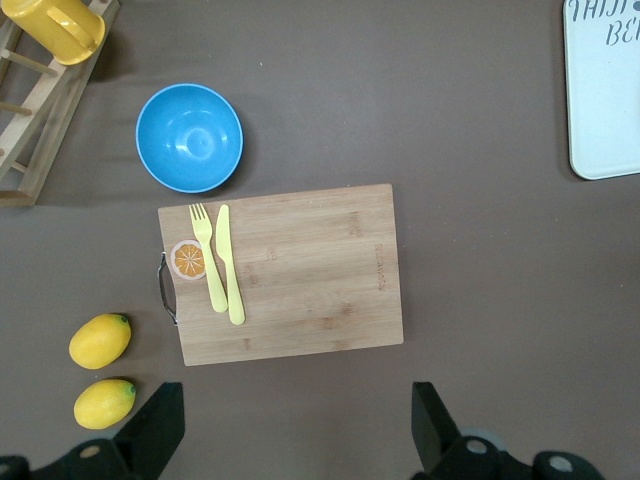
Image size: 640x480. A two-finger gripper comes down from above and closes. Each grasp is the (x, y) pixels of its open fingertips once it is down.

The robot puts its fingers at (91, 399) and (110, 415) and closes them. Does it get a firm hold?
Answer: No

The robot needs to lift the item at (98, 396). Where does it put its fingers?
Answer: [[84, 382], [130, 419]]

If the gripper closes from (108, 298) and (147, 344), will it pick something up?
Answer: No

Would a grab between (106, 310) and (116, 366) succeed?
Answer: Yes

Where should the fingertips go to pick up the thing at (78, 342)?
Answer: [[84, 315], [123, 362]]

